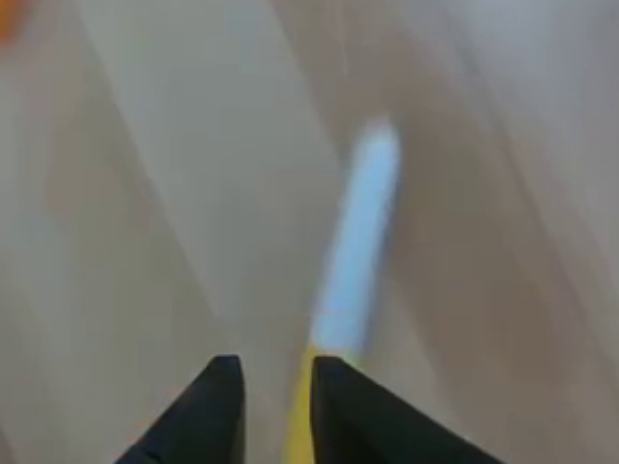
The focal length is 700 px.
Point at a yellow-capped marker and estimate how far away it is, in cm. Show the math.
Location: (342, 295)
Opposite edges: (315, 307), (369, 319)
Size in pixels = √((369 - 315)² + (319 - 307)²) = 55 px
Physical size ≈ 1.3 cm
Depth = focal length × physical size / size in pixels = 700 × 1.3 / 55 = 16.5 cm
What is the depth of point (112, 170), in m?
0.17
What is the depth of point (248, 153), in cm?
16.5
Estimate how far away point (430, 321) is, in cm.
16.0
